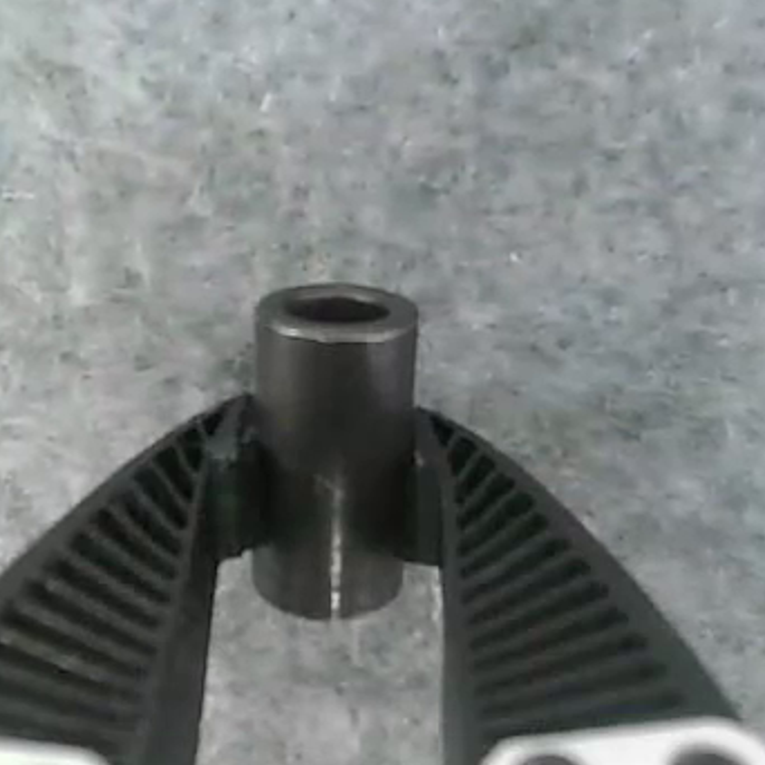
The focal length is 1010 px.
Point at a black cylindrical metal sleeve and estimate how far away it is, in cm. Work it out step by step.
Position in the image: (334, 403)
Endpoints: (333, 616), (337, 285)
Span in pixels = √((337 − 333)² + (616 − 285)²) = 331 px
True span ≈ 4.0 cm
Depth = focal length × true span / span in pixels = 1010 × 4.0 / 331 = 12.2 cm
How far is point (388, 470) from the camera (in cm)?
12.0
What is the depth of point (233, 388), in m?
0.142
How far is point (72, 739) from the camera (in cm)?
7.9
